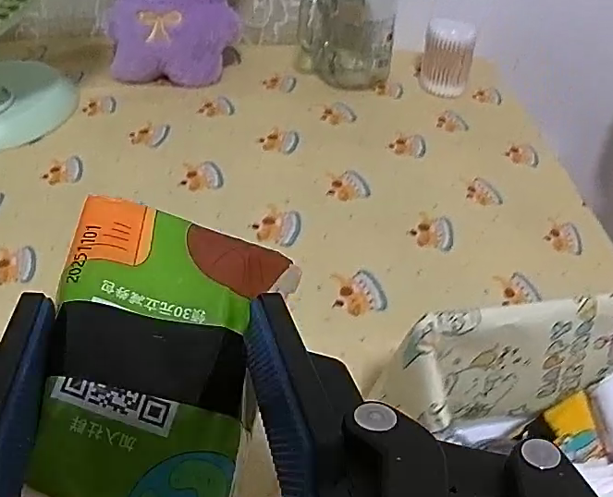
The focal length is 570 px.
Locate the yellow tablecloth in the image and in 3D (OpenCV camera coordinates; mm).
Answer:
[386, 179], at (68, -55, 470)

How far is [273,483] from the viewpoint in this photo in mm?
272

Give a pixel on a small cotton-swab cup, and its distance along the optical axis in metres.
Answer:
(449, 56), 0.567 metres

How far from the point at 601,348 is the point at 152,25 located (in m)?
0.48

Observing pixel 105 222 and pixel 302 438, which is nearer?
pixel 302 438

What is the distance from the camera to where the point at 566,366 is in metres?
0.26

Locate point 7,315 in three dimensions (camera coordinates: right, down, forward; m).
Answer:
(-0.184, 0.047, 0.323)

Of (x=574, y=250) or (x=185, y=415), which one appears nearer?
(x=185, y=415)

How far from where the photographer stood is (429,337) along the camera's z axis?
0.23 meters

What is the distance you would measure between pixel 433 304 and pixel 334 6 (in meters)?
0.32

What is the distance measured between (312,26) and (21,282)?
39.2 centimetres

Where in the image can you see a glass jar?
(354,26)

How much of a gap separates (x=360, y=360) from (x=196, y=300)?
0.23 metres

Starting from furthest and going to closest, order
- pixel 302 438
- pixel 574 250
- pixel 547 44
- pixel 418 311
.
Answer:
pixel 547 44 → pixel 574 250 → pixel 418 311 → pixel 302 438

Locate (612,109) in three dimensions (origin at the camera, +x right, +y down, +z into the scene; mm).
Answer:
(486, -186, 774)

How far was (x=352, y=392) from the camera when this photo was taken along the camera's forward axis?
95mm

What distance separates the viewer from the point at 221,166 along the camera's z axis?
1.516 ft

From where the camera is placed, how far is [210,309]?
0.12m

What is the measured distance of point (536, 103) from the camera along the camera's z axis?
75.4cm

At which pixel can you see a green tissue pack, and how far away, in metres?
[154, 364], 0.107 metres

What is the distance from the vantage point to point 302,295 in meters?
0.37
